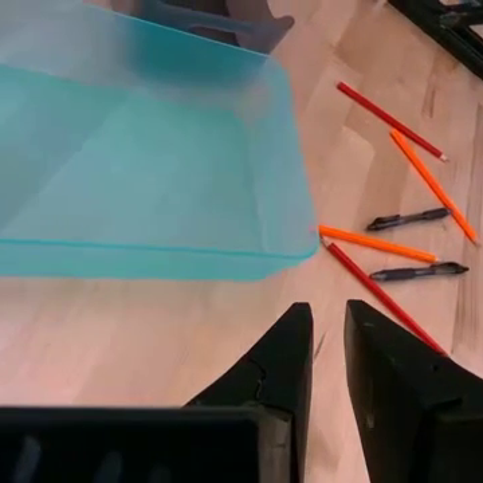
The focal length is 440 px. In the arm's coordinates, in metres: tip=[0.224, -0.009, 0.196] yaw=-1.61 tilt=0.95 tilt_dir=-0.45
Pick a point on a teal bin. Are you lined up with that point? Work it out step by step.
Teal bin: pixel (89, 148)
Spot straight below the gripper: (132, 415)
Error right in the image ≈ -0.063 m
Error up in the image ≈ 0.188 m
Image right, in the arm's axes = (cos(yaw), sin(yaw)) = (cos(-1.61), sin(-1.61)) = (-0.039, -0.999)
Image up, in the arm's axes = (-sin(yaw), cos(yaw)) = (0.999, -0.039)
Move = error right * image right + error up * image up = -0.063 * (-0.039, -0.999) + 0.188 * (0.999, -0.039) = (0.190, 0.056) m
Target = tip + move = (0.224, -0.009) + (0.190, 0.056) = (0.414, 0.047) m
Length of the move = sqrt(0.190^2 + 0.056^2) = 0.198 m
Lined up (within 0.02 m)? 0.198 >= 0.02, so no
